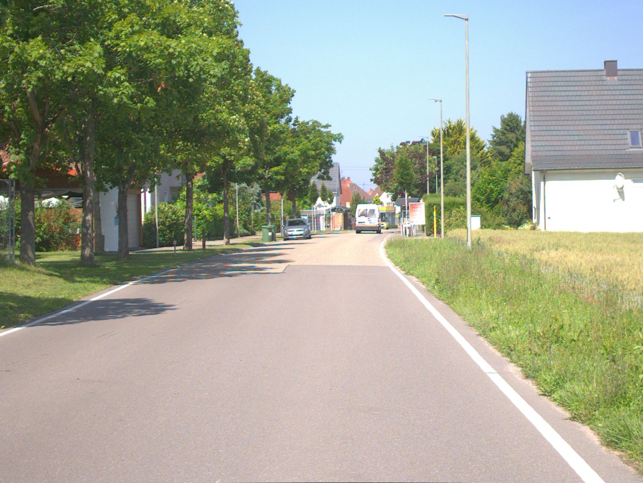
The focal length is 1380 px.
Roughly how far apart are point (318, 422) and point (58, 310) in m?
13.4

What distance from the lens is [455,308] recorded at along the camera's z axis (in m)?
21.9

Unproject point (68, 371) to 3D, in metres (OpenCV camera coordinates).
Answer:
(-2.47, 1.25, 13.46)

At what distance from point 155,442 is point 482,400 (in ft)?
10.3

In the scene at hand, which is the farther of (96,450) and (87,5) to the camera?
(87,5)

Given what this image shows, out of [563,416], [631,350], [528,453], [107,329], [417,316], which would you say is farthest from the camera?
[417,316]

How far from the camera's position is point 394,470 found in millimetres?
8255

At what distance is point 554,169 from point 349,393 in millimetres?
67843

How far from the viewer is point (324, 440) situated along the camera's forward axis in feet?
30.3

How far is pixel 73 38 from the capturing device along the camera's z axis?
107ft

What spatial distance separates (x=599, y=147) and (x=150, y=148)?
4324 cm

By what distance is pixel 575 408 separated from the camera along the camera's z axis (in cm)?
1053

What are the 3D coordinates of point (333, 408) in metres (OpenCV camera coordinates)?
(0.10, 1.30, 10.81)

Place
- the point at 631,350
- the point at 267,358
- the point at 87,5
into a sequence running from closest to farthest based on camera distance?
the point at 631,350
the point at 267,358
the point at 87,5

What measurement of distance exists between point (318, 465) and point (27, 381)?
4998mm

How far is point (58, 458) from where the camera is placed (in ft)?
28.6

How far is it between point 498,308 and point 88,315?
6.43 meters

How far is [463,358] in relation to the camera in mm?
14539

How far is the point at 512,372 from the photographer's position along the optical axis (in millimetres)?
13278

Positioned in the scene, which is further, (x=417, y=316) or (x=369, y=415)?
(x=417, y=316)

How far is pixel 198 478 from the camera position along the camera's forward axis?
803cm

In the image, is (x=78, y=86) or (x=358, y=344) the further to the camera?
(x=78, y=86)

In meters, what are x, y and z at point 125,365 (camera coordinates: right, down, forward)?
(-1.96, 1.23, 13.84)
